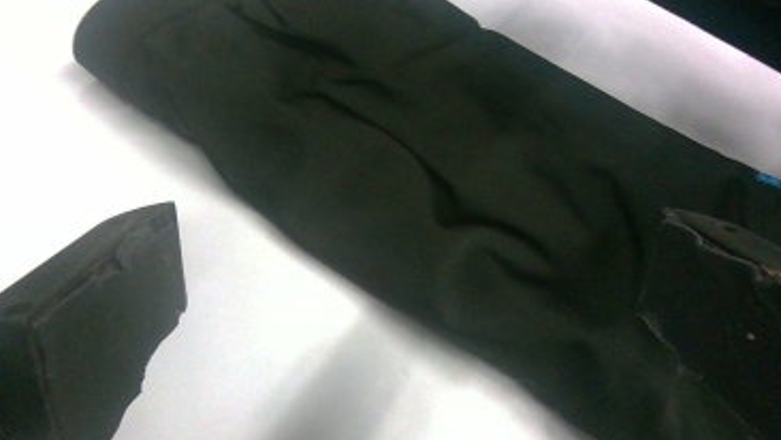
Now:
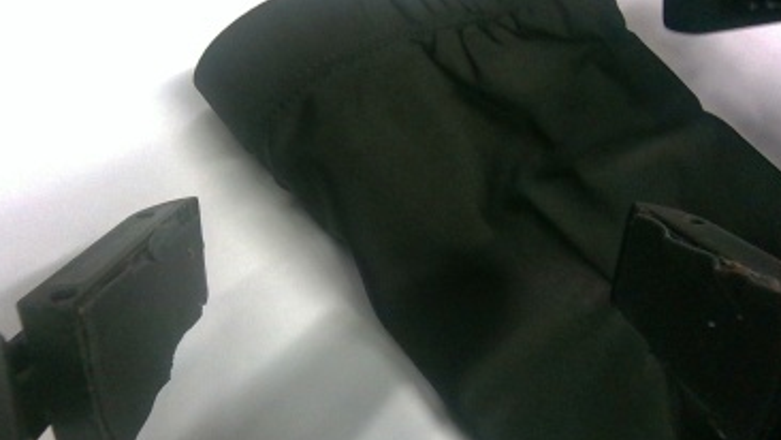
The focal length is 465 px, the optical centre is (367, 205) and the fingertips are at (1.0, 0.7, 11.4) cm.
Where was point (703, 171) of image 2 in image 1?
[484, 70]
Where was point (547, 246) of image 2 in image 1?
[341, 119]
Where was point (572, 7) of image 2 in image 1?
out of view
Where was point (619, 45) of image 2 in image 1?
out of view
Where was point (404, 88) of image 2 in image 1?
[217, 33]
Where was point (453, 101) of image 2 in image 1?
[257, 38]
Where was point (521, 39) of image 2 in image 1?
out of view
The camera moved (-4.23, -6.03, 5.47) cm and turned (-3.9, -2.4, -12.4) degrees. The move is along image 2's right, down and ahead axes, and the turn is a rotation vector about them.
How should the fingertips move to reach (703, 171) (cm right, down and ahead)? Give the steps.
Same point in image 1: (484, 70)
Lens distortion: small
Corrected for the turn = (484, 70) rotated by (3.9, 2.4, 12.4) degrees = (538, 65)
Parallax in x = 538 - 703 = -165 px
Pixels from centre = 538 - 367 = 171 px
Depth = (focal length * move right - pixels from centre * move ahead) / parallax = (465 * (-4.23) - 171 * 5.47) / (-165) = (-1966.95 - 935.37) / (-165) = -2902.32 / (-165) = 17.6 cm
Right of the camera: about 12.9 cm
Down from the camera: about -1.3 cm
From the fingertips = (right, down, depth) - fingertips = (12.9, -1.3, 17.6) - (1.0, 0.7, 11.4) = (11.9, -2.0, 6.2) cm
Between the fingers? no
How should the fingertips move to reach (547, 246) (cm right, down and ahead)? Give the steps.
Same point in image 1: (341, 119)
Lens distortion: small
Corrected for the turn = (341, 119) rotated by (3.9, 2.4, 12.4) degrees = (383, 85)
Parallax in x = 383 - 547 = -164 px
Pixels from centre = 383 - 367 = 16 px
Depth = (focal length * move right - pixels from centre * move ahead) / parallax = (465 * (-4.23) - 16 * 5.47) / (-164) = (-1966.95 - 87.52) / (-164) = -2054.47 / (-164) = 12.5 cm
Right of the camera = (x - centre x) * depth / focal length = (547 - 367) * 12.5 / 465 = 4.8 cm
Down from the camera = (y - centre y) * depth / focal length = (246 - 205) * 12.5 / 465 = 1.1 cm
From the fingertips = (right, down, depth) - fingertips = (4.8, 1.1, 12.5) - (1.0, 0.7, 11.4) = (3.8, 0.4, 1.1) cm
Between the fingers? maybe
